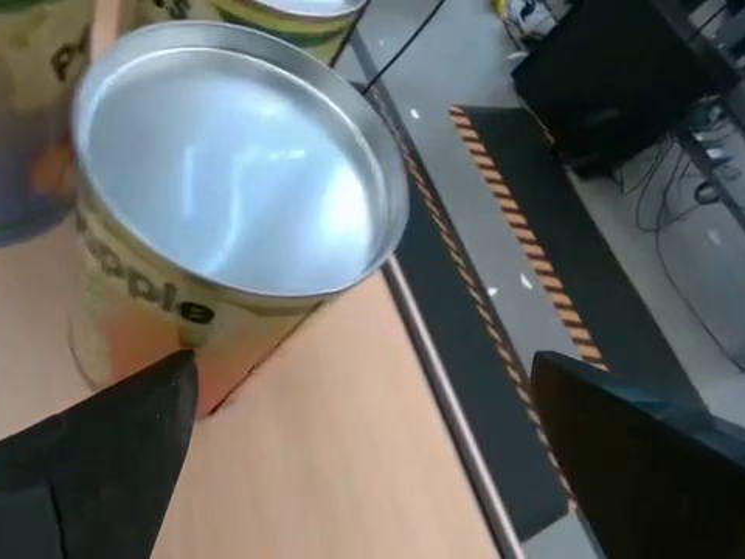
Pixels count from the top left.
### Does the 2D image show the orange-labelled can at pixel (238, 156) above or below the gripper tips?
Above

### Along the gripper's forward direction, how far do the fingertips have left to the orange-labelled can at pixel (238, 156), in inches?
0.5 in

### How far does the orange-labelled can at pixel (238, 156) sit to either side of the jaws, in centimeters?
Left by 3.0 cm

